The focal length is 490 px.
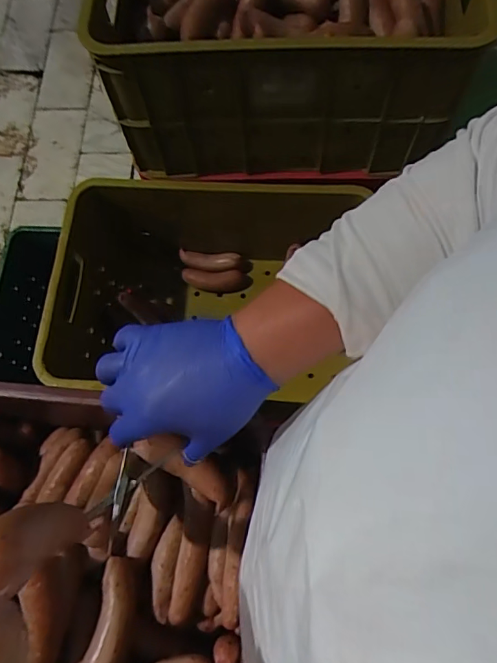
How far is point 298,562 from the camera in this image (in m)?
0.267

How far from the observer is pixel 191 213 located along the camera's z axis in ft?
2.840

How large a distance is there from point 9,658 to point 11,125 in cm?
196.7

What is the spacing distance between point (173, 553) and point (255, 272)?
611mm

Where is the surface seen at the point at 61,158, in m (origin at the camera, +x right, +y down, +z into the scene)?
(-0.674, -0.625, 1.753)

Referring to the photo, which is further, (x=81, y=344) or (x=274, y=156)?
(x=81, y=344)

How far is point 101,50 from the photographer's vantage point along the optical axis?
60.5cm

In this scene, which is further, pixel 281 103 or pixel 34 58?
pixel 34 58

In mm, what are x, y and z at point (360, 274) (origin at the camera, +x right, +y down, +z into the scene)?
(77, -39, 334)

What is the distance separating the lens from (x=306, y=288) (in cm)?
34.4

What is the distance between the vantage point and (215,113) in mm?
686

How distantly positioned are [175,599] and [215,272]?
0.620 meters

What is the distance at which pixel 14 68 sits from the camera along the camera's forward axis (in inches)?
79.23

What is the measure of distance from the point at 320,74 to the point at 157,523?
57.8 cm

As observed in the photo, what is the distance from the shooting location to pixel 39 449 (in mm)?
612

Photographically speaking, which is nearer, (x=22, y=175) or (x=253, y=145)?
(x=253, y=145)

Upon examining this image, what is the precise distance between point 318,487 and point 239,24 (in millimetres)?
633

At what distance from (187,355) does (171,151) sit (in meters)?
0.502

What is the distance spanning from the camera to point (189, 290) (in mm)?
1000

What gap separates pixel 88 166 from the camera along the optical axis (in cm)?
176.5

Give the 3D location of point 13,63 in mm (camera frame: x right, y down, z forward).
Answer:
(-966, -1101, 1998)

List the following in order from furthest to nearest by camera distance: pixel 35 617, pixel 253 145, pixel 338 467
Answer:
pixel 253 145, pixel 35 617, pixel 338 467

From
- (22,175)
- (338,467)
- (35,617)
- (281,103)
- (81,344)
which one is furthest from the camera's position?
(22,175)
